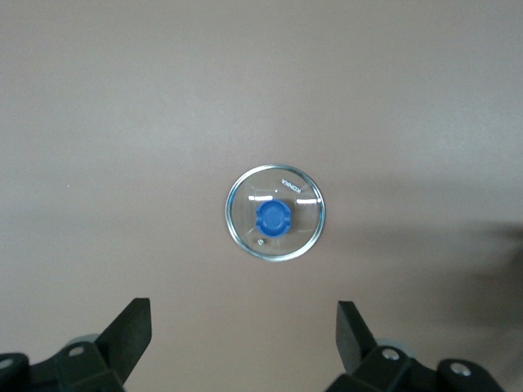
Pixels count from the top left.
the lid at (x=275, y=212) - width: 17 centimeters
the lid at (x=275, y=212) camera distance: 50 centimeters
